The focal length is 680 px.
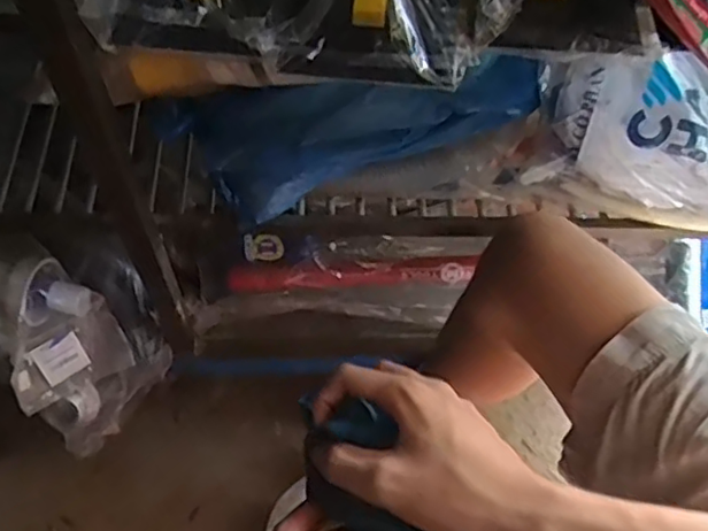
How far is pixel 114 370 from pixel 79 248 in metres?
0.15

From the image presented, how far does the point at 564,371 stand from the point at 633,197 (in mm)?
223

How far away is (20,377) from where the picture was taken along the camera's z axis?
0.73 meters

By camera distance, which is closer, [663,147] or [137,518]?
[663,147]

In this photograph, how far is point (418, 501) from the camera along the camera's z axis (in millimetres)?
345

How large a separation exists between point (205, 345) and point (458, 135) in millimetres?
428

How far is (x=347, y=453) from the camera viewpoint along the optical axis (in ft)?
1.22

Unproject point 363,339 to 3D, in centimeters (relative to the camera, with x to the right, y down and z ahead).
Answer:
(1.2, 9.5, 87.9)

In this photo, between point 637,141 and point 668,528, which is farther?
point 637,141

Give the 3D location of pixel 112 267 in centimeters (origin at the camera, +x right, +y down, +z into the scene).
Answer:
(-28.7, 0.2, 79.4)

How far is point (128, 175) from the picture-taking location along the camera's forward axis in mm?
536

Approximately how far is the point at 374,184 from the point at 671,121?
0.27 metres

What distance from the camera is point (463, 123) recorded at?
25.53 inches

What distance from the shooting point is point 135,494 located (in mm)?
938

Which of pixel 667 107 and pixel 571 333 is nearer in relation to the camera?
pixel 571 333

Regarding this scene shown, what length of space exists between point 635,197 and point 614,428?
0.892 ft

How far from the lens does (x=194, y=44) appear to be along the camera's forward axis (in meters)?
0.43

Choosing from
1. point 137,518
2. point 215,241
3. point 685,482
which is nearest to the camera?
point 685,482

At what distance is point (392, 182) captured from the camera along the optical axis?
67.6 cm

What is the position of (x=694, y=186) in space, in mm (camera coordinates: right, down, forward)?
(316, -73, 657)

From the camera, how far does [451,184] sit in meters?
0.68

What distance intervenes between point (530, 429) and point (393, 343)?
0.30m

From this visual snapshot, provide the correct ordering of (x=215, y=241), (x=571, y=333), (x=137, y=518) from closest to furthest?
(x=571, y=333), (x=215, y=241), (x=137, y=518)
